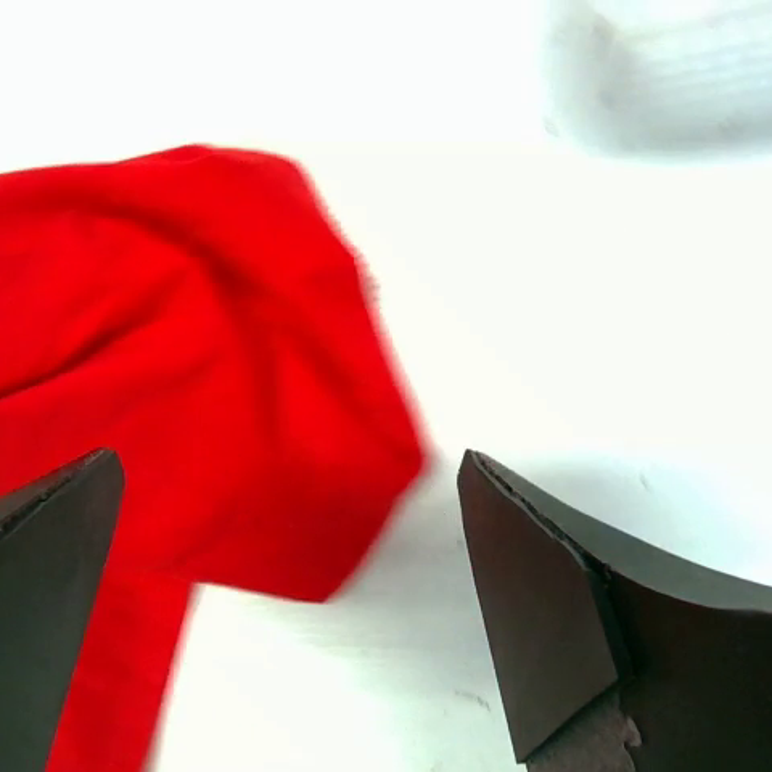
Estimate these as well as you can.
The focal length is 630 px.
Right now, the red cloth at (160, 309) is 14.4 cm from the gripper tips.
